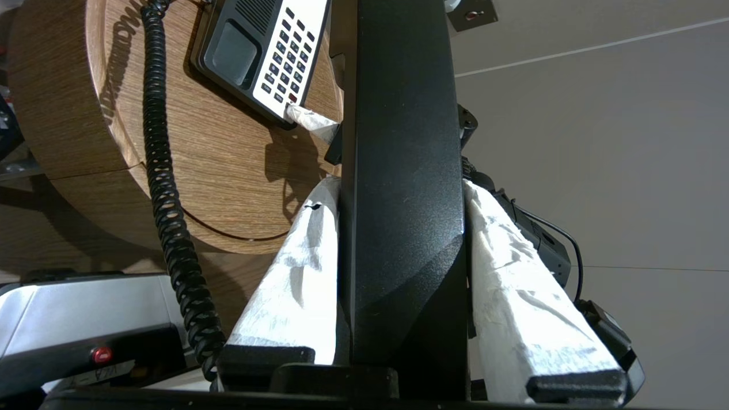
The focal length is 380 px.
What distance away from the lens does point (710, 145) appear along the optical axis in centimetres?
68.3

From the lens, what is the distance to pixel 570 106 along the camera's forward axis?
2.752ft

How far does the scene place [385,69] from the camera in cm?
11.3

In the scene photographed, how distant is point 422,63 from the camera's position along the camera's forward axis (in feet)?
0.378

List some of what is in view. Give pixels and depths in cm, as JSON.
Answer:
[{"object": "phone handset", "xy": [401, 187], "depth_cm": 10.3}]

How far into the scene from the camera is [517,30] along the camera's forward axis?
0.799m

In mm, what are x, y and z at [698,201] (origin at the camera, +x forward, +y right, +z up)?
(674, 613, 6)

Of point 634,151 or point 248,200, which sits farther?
point 634,151

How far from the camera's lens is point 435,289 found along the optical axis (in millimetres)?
96

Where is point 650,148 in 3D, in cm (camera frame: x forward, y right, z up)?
(73.4, 57.1, 11.3)

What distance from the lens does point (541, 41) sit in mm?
837

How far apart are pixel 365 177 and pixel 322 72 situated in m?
0.570

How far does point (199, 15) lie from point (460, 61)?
702mm

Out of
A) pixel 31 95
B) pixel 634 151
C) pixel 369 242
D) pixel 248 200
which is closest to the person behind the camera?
pixel 369 242

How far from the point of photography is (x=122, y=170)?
0.332 m

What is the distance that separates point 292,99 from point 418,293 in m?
0.436

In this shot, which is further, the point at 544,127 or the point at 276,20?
the point at 544,127

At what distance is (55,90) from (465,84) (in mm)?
906
